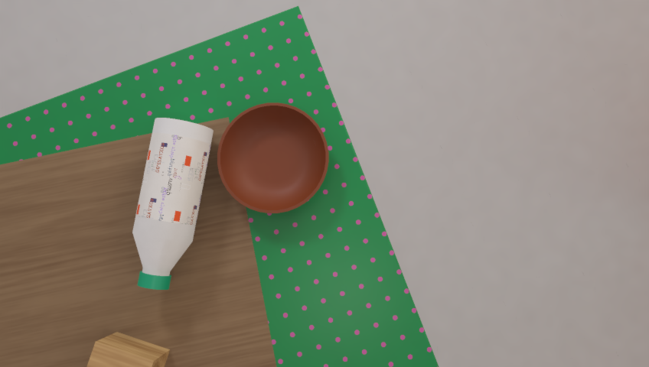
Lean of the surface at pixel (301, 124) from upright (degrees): 42
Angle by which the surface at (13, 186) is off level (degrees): 0
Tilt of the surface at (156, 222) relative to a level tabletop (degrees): 1
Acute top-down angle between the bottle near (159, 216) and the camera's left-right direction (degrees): 80
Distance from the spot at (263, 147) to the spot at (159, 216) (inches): 5.0
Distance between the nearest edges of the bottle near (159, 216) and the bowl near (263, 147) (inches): 0.3
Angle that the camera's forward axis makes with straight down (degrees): 5
